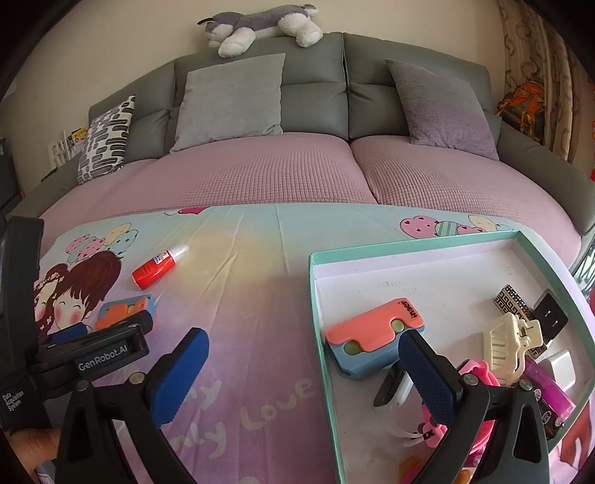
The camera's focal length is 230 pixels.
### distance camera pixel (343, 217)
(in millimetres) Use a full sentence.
Pixel (343, 217) appears at a camera distance of 281 mm.

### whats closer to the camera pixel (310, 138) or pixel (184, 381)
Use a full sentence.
Out of pixel (310, 138) and pixel (184, 381), closest to the camera is pixel (184, 381).

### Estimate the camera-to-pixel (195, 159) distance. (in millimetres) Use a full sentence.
In this image, the depth of pixel (195, 159) is roughly 523 mm.

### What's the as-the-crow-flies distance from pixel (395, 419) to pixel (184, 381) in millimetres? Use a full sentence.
The real-world distance between pixel (395, 419) and pixel (184, 381) is approximately 127 mm.

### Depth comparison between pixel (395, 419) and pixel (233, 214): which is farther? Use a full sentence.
Of pixel (395, 419) and pixel (233, 214), the one with the larger depth is pixel (233, 214).

